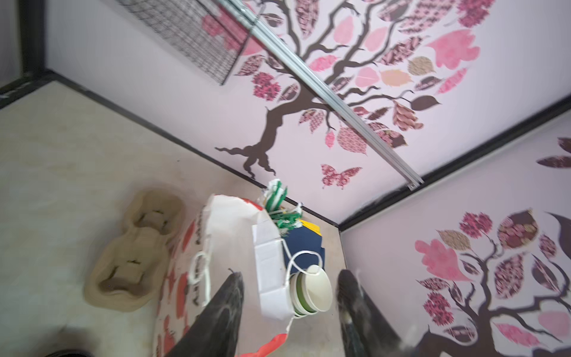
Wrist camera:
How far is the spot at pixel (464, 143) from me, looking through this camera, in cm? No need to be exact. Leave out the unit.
72
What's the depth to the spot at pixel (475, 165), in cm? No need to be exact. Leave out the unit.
73
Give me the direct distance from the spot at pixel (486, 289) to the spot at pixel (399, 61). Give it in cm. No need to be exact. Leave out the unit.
67
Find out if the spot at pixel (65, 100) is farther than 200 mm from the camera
yep
